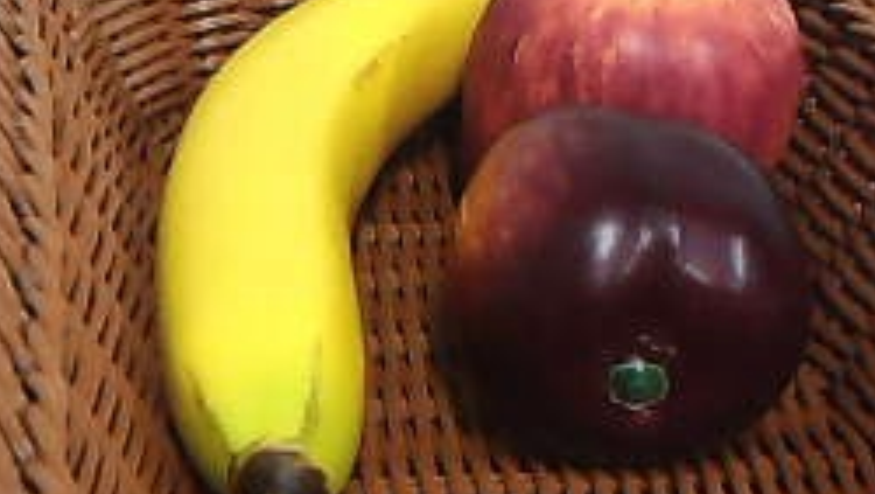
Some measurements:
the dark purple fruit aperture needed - 6.3 centimeters
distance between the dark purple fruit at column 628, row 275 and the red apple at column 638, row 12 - 7.1 centimeters
